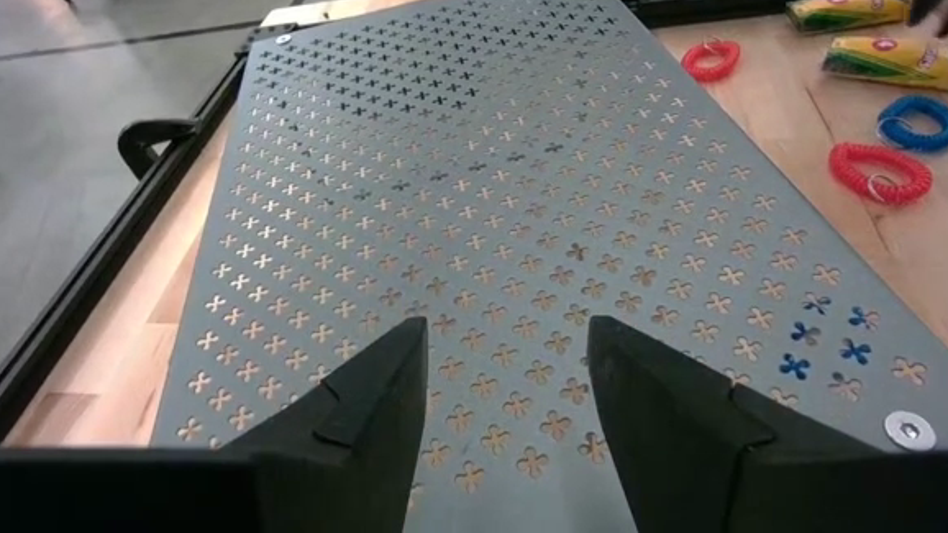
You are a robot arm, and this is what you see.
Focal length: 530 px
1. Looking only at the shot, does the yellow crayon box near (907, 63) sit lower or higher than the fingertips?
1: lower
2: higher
2
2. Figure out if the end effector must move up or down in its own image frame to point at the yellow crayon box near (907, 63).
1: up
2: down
1
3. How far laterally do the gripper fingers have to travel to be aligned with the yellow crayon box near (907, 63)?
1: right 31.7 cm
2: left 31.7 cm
1
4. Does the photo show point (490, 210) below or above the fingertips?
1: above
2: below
1
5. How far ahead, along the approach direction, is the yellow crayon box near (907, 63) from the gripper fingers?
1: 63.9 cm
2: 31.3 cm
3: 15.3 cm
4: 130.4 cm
2
